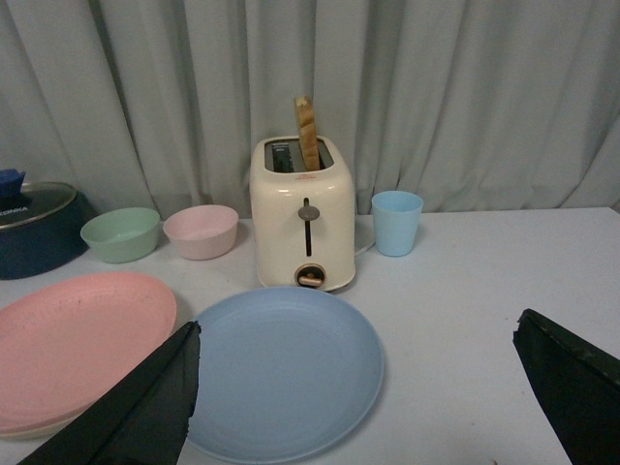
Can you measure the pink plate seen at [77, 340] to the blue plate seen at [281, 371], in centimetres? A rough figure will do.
Approximately 25 centimetres.
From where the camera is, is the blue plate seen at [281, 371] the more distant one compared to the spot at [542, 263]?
no
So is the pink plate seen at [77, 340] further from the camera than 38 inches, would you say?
no
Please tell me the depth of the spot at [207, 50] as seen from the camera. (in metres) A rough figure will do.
The spot at [207, 50] sits about 0.53 metres away.
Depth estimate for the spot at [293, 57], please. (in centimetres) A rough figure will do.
Looks like 56 centimetres.
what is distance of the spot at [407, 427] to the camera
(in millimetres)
Approximately 353 millimetres.
